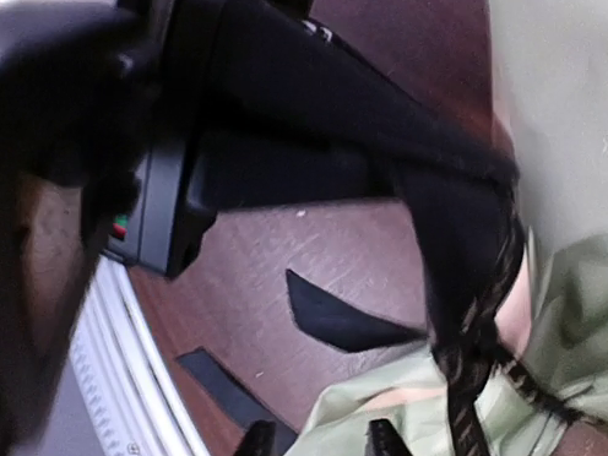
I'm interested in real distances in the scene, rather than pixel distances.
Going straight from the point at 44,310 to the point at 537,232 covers one hundred twenty-four millimetres.
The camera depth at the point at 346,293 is two hundred twelve millimetres.
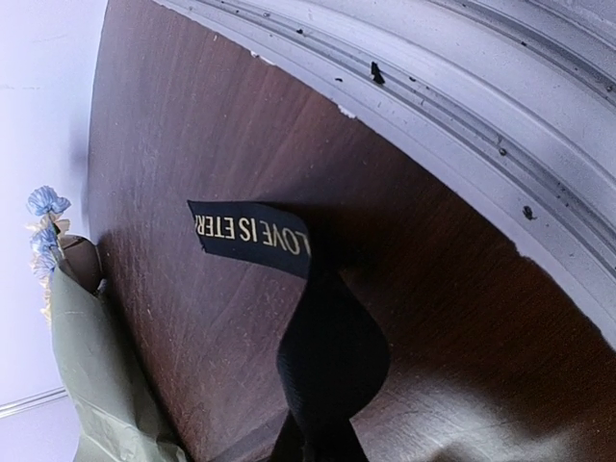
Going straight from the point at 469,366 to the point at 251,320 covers ninety-five millimetres.
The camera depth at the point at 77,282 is three hundred forty-seven millimetres.
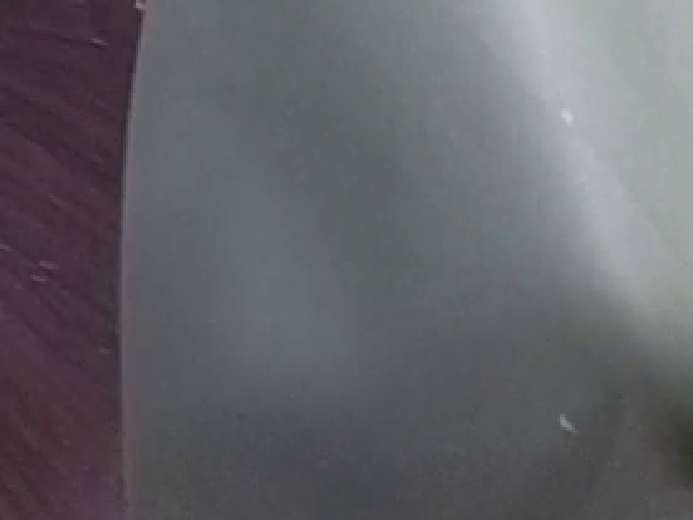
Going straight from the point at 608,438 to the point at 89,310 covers one hundred sixty-three millimetres.
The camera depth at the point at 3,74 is three hundred sixteen millimetres.
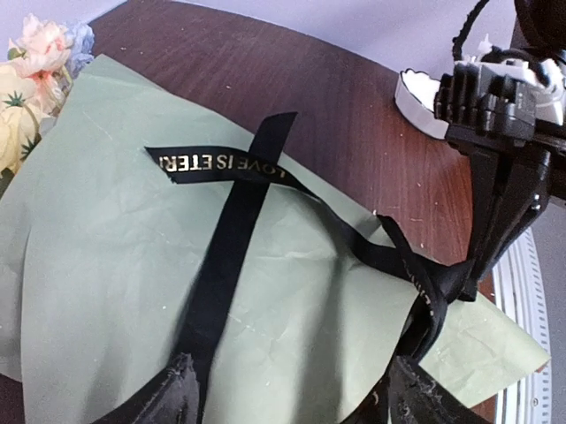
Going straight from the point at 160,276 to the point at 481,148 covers two hundred five millimetres.
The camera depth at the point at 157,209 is one hundred seventy-nine millimetres.
